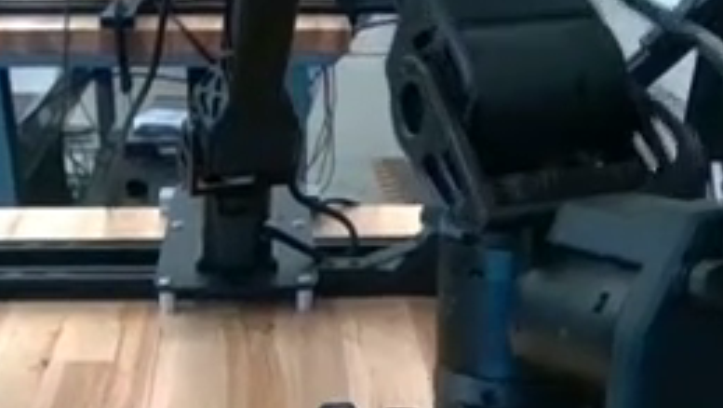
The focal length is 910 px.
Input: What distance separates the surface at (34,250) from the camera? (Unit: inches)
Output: About 29.4 in
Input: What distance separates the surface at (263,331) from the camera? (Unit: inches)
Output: About 26.2 in
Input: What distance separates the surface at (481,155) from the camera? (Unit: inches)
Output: About 12.2 in
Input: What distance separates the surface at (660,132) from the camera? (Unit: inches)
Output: About 13.0 in
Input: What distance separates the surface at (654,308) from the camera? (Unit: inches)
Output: About 9.6 in
